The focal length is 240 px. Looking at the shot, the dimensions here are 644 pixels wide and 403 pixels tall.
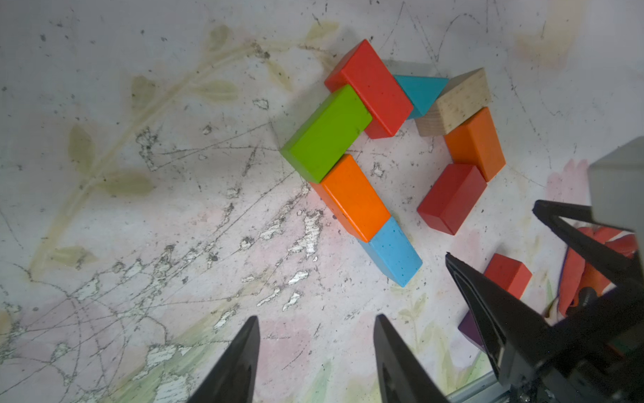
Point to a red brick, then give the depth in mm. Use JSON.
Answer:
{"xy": [372, 86], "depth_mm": 164}

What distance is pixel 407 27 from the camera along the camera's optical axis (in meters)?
0.202

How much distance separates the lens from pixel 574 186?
0.343 m

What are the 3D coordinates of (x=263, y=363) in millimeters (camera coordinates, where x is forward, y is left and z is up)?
(197, 49, -124)

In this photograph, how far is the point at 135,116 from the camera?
5.48 inches

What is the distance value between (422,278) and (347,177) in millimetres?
154

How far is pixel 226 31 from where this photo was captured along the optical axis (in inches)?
5.94

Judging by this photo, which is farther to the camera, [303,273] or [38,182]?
[303,273]

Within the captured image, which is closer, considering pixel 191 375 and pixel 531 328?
pixel 531 328

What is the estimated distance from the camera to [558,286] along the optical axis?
36.7 cm

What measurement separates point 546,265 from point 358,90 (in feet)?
1.251

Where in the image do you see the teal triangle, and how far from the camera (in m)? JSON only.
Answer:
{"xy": [421, 92], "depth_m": 0.181}

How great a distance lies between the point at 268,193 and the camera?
17.7cm

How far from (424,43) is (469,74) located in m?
0.046

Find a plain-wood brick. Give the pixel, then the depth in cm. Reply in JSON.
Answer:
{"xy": [455, 101], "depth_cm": 19.6}

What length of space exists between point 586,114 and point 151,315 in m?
0.539

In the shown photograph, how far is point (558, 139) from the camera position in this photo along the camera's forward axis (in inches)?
12.26

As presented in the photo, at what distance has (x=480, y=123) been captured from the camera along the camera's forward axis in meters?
0.211

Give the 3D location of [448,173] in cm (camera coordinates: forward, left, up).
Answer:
(23.6, -12.5, 2.6)

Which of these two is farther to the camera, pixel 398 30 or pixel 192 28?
pixel 398 30
